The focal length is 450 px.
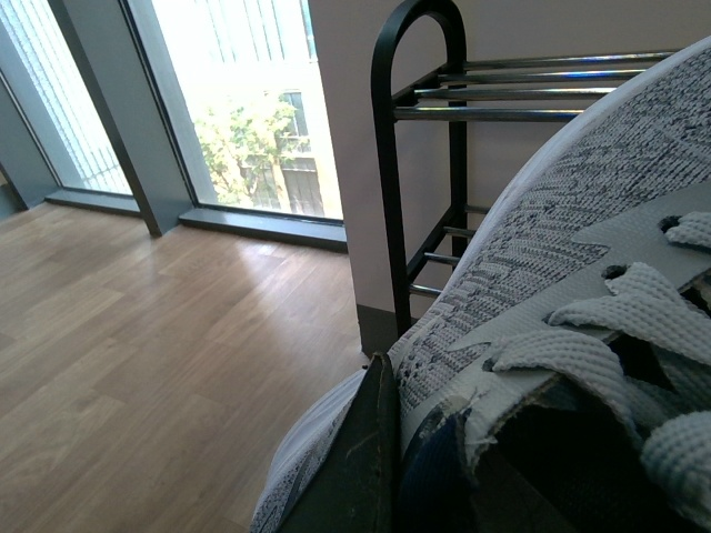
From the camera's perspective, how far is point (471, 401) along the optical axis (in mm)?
70

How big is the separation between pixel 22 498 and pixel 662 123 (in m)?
1.17

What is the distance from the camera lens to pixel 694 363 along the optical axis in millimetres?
68

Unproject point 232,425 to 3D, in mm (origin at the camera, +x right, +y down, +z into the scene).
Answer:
(-263, 332, 954)

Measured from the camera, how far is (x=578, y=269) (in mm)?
87

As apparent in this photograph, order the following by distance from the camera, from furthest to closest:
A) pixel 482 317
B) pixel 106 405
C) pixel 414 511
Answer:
pixel 106 405, pixel 482 317, pixel 414 511

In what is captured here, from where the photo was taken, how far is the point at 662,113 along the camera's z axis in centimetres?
10.1

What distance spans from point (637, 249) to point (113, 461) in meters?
1.07

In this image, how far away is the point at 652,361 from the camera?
72 mm

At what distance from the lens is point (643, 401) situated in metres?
0.07

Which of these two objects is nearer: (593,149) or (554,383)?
(554,383)

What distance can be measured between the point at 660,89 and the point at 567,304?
68 mm

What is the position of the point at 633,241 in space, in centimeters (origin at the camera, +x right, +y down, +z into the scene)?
(5.5, -0.6, 8.6)

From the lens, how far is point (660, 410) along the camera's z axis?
71 mm

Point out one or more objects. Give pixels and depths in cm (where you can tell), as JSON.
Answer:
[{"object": "tall window", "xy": [251, 123]}, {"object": "grey knit sneaker", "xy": [577, 234], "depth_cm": 9.3}]

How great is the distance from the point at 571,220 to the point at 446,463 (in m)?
0.06

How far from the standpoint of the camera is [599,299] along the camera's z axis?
0.07 m
